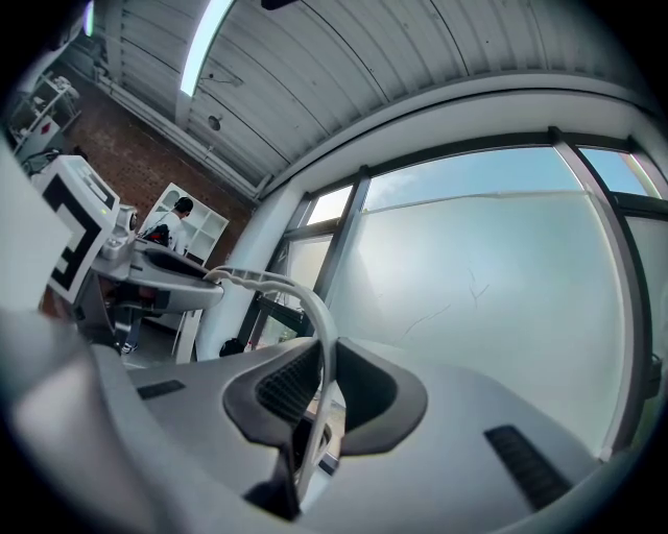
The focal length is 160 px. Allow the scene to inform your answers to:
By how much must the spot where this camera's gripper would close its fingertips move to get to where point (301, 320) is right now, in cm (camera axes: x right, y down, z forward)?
(-20.1, 32.6, 88.3)

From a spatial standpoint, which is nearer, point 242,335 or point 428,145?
point 428,145

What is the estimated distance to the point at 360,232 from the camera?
1139 millimetres

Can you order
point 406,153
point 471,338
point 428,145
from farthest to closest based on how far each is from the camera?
point 406,153 → point 428,145 → point 471,338

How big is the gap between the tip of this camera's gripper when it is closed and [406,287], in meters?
0.746

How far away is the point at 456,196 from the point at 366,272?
722mm

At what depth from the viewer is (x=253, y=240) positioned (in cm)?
163.6

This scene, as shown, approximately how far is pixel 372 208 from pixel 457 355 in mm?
1087

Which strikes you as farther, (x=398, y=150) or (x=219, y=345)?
(x=219, y=345)

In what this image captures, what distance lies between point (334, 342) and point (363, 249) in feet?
3.211

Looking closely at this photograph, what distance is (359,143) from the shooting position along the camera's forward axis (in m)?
1.168

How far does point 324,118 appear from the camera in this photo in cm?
126.8

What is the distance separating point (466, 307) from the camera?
1.745 feet

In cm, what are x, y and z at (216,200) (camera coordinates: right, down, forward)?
(-181.4, -97.4, 204.6)

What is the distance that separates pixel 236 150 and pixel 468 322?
10.033 feet

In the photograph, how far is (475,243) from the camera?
23.68 inches

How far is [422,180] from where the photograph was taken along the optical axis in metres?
0.982

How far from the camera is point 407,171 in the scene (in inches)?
44.22

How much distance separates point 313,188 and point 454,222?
1664 millimetres

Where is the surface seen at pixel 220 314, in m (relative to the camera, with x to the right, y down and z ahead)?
(-1.075, 0.495, 1.292)

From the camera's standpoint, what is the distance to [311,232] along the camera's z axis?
1.467 metres

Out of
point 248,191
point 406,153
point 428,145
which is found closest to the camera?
point 428,145

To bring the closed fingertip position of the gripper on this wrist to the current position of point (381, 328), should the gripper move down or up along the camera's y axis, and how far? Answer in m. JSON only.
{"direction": "down", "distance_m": 0.269}

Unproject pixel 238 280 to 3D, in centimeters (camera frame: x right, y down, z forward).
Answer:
(-9.2, 1.7, 14.1)

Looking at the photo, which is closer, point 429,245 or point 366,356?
point 366,356

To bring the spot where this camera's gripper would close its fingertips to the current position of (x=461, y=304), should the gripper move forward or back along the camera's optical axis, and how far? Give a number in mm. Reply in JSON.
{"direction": "forward", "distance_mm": 442}

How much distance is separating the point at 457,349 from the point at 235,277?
75.7cm
